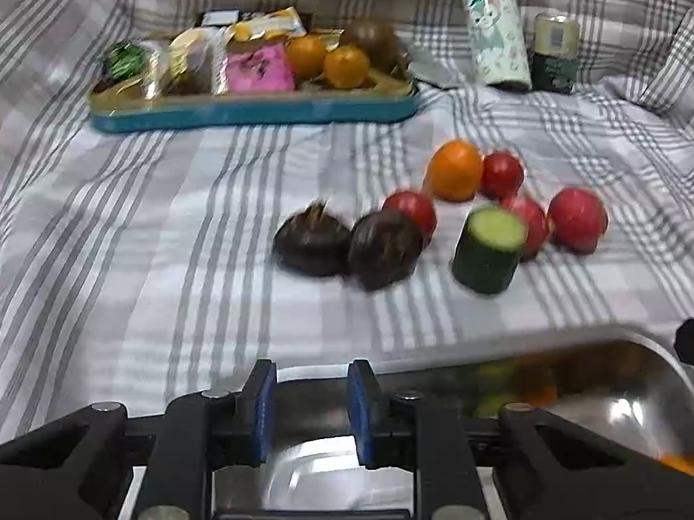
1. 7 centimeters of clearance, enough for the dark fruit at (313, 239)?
yes
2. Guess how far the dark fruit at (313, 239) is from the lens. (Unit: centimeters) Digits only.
27.0
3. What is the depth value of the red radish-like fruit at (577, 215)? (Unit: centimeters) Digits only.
28.5
